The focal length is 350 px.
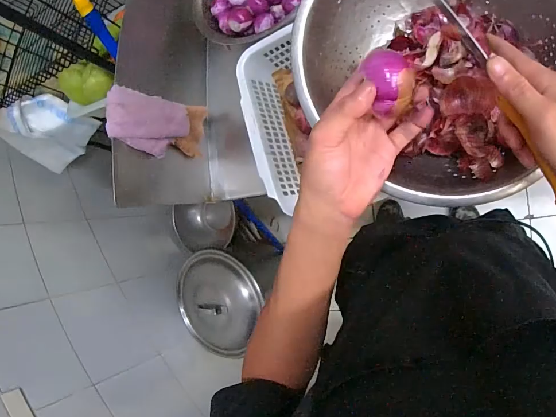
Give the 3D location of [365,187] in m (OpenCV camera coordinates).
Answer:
(0.076, -0.018, 0.299)

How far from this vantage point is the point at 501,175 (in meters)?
0.329

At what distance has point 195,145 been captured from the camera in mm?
671

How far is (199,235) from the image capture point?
143.4 centimetres

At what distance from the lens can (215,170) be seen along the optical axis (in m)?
0.724

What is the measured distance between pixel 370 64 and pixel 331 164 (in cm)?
8.8

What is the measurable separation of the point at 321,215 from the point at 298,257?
46 millimetres

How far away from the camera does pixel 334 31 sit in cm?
38.6

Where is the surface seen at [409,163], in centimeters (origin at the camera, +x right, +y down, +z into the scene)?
(15.6, -5.4, 39.6)

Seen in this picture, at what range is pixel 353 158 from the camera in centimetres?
30.9

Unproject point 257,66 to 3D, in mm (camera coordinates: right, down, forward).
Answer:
(-44, -242, 572)

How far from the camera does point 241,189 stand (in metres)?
0.695

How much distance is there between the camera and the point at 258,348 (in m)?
0.358

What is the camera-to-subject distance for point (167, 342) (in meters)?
1.129

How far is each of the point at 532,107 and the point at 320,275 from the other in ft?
0.760
